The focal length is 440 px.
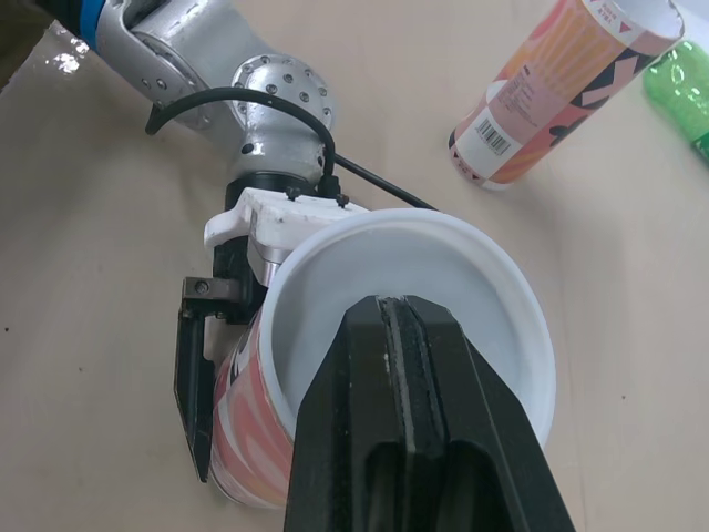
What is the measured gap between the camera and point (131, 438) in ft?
0.606

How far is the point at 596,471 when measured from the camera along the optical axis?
0.262m

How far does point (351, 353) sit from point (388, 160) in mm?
255

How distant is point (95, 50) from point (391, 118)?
19.2cm

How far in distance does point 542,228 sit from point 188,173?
10.13 inches

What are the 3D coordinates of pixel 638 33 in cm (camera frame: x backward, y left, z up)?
(-21.7, -14.1, 11.7)

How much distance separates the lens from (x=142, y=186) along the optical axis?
0.236 m

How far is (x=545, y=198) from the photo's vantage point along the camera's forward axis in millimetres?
353

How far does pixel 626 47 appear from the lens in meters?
0.223

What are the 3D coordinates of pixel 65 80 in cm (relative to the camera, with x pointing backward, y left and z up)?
(-24.6, 16.7, 10.7)

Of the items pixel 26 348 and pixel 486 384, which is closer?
pixel 486 384

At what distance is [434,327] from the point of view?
2.96 inches

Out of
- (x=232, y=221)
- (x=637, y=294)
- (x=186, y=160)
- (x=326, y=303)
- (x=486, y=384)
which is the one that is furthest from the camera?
(x=637, y=294)

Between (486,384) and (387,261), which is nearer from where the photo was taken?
(486,384)

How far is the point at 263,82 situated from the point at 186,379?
0.139m

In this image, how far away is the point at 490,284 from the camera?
0.104 m

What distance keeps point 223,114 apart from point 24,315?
0.128 meters

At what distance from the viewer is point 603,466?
0.265 metres

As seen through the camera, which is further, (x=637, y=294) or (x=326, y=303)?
(x=637, y=294)

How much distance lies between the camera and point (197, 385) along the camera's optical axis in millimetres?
181

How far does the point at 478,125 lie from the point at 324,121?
13.8 cm

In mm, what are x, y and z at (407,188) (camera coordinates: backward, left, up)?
(-303, -34, 54)

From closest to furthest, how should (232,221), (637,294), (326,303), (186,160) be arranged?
1. (326,303)
2. (232,221)
3. (186,160)
4. (637,294)
